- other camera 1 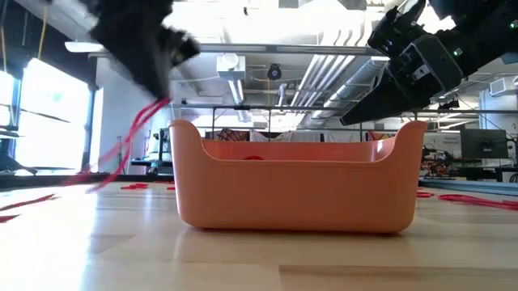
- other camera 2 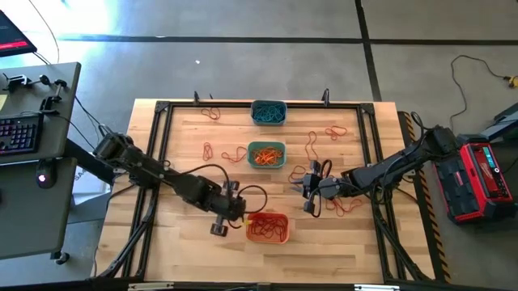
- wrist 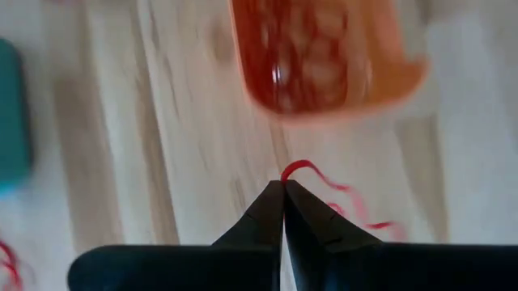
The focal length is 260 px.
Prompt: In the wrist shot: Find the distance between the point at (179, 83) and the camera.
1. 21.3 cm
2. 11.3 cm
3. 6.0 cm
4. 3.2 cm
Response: 1

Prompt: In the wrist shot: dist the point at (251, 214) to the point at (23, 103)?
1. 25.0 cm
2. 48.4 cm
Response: 1

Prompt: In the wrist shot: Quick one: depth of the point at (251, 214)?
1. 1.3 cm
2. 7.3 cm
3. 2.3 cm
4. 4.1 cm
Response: 2

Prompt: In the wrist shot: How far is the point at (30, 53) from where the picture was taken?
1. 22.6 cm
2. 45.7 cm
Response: 1

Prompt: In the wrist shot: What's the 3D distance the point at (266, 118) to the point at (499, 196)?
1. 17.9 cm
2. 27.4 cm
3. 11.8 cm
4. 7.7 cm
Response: 1

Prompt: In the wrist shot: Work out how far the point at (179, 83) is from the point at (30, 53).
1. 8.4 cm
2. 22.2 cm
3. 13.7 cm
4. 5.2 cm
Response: 3

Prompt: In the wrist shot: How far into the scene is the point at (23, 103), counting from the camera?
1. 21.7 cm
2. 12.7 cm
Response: 1

